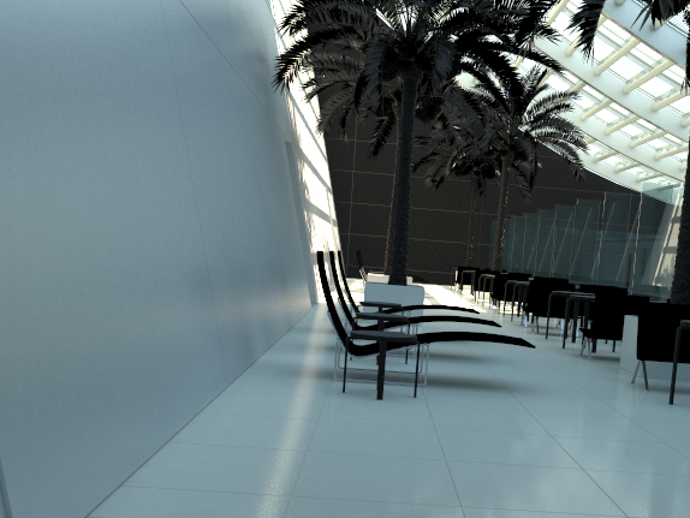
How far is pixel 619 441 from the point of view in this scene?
711cm

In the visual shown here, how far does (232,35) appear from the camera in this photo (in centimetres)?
1359

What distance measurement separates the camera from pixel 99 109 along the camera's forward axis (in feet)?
19.4

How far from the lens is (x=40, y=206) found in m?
4.57

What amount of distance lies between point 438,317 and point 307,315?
585 cm

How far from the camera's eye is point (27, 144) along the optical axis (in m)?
4.55

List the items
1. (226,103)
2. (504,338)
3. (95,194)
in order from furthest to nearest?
(226,103) → (504,338) → (95,194)

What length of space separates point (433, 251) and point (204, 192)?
33691 mm

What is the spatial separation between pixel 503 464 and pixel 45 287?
2.90 metres

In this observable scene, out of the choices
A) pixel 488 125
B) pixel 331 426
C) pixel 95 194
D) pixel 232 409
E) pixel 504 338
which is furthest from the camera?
pixel 488 125

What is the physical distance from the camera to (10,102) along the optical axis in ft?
14.6

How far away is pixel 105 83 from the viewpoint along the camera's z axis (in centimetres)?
617

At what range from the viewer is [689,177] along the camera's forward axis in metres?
12.1

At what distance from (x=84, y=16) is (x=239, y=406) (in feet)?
9.60

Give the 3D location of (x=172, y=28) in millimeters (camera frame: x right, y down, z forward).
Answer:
(-1372, -1834, 8930)

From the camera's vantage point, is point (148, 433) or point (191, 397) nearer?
point (148, 433)

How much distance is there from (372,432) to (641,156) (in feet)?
101

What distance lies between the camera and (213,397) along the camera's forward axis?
7.85 m

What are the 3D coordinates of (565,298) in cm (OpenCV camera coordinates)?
(386, 68, 1814)

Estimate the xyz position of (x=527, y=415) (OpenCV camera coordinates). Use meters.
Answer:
(1.43, 1.22, 8.10)

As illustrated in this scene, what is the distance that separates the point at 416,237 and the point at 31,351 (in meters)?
38.6

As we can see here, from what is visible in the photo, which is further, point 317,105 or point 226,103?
point 317,105

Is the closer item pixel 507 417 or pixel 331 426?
pixel 331 426
